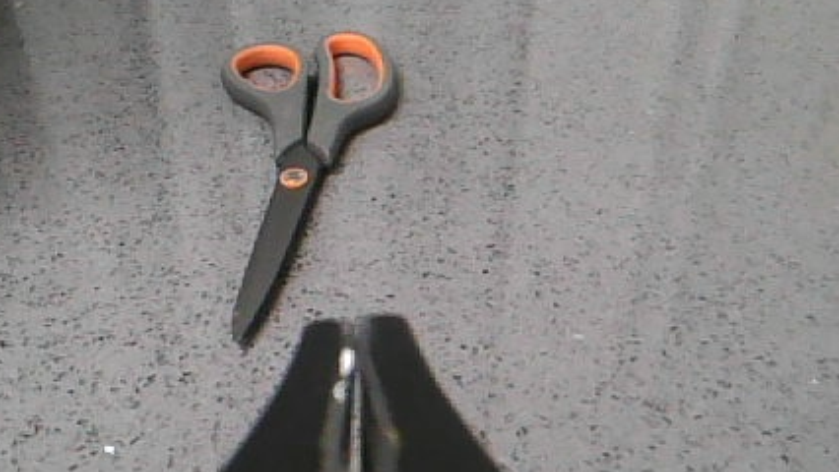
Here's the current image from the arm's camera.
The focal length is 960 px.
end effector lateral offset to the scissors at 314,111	Left by 0.6 in
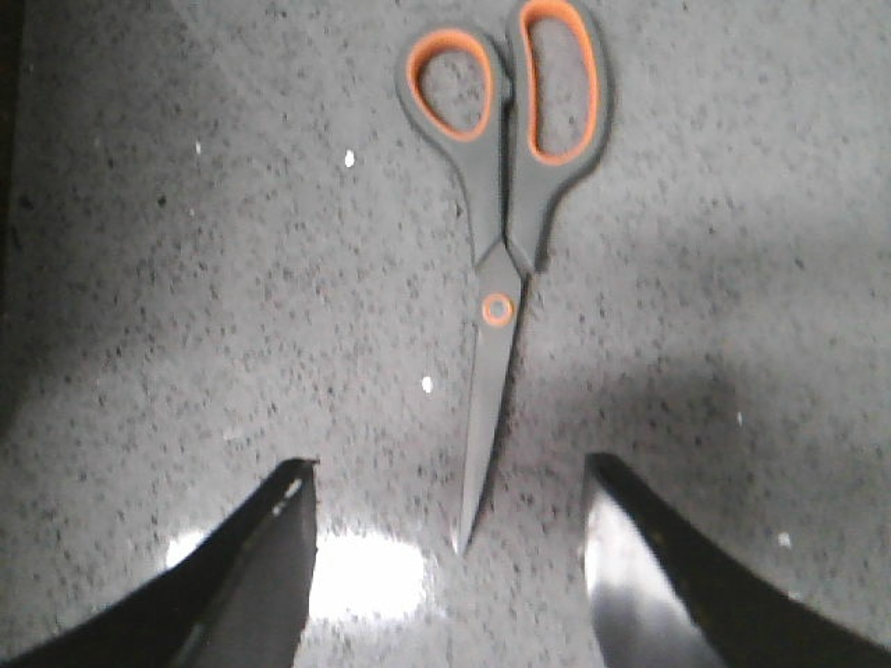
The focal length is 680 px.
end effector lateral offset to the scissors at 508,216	Right by 0.9 in
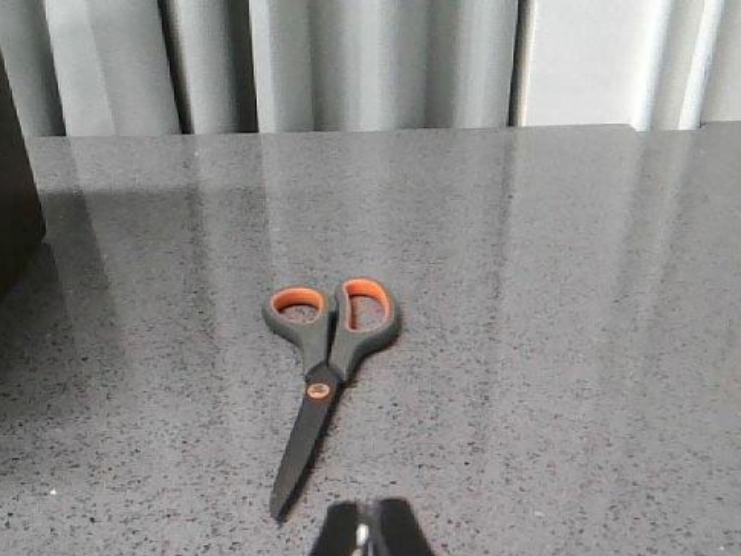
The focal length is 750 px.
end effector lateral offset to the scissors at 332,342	Left by 0.7 in
